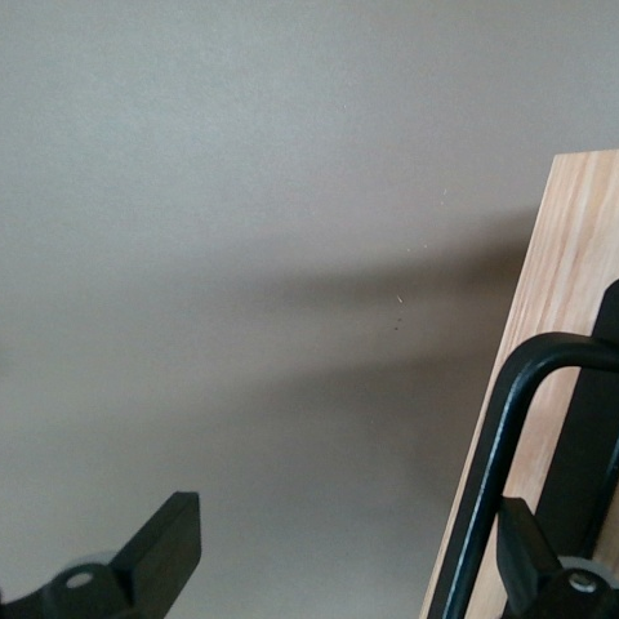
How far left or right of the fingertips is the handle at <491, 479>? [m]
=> Right 0.044 meters
